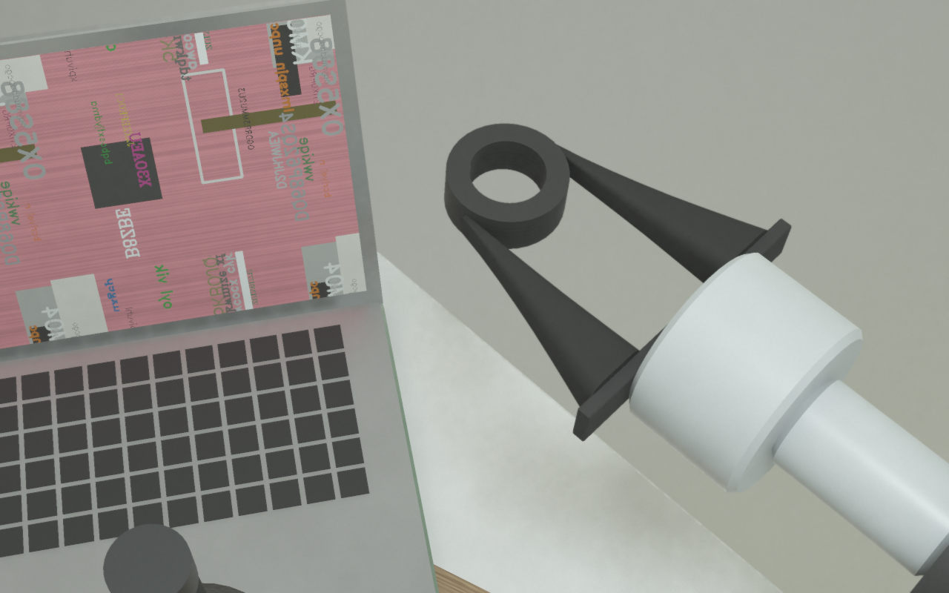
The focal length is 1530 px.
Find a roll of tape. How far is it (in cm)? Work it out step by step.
Pixel: (515, 156)
Edge pixels: (445, 174), (567, 196)
Size in pixels = √((567 - 445)² + (196 - 174)²) = 124 px
Real size ≈ 5.0 cm
Distance from the camera = focal length × real size / size in pixels = 1530 × 5.0 / 124 = 61.7 cm
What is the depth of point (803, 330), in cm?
55.6
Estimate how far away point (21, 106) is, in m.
0.810
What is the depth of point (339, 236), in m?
0.888
